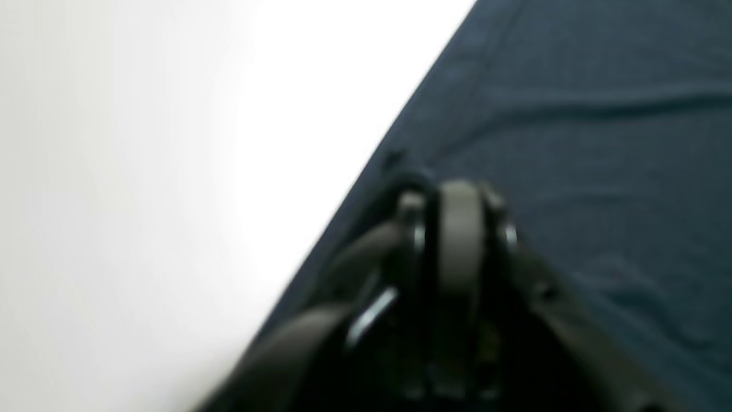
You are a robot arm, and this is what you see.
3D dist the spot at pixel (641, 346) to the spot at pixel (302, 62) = 212 millimeters
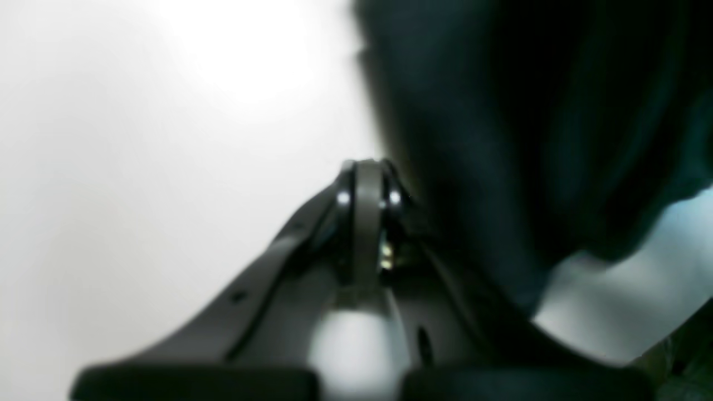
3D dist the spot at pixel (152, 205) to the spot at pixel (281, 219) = 42 millimeters
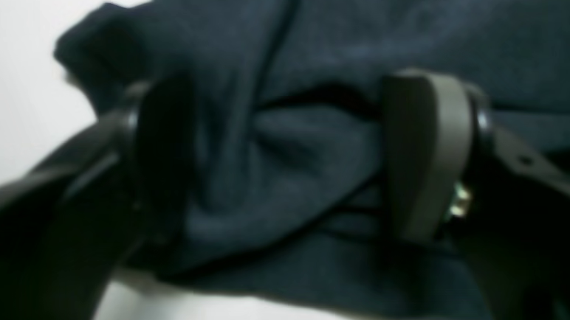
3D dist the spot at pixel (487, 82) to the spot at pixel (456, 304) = 75 millimeters
